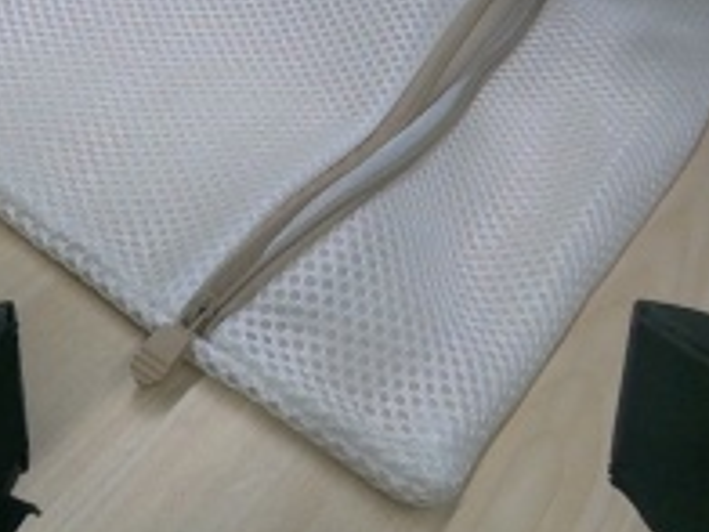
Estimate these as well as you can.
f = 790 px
The camera depth at pixel x=378, y=30 is 0.279 meters.
The range offset of pixel x=598, y=27 beyond pixel x=139, y=446 is 0.126 meters.
The real-world distance between pixel x=276, y=121 and pixel x=215, y=255 is approximately 0.060 meters.
